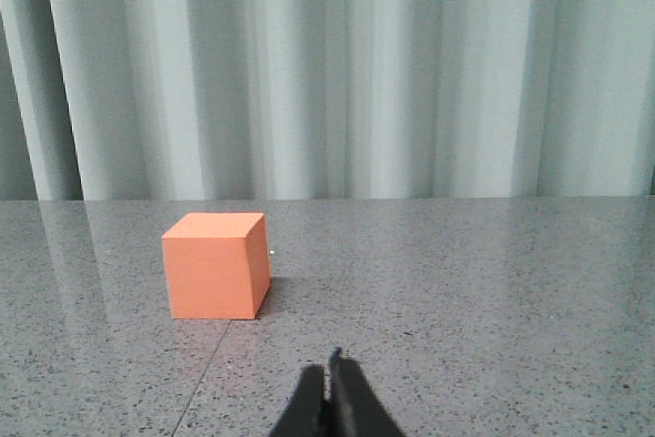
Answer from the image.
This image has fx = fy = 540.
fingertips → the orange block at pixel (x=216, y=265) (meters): 0.27
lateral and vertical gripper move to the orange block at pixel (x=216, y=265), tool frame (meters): left by 0.08; down by 0.07
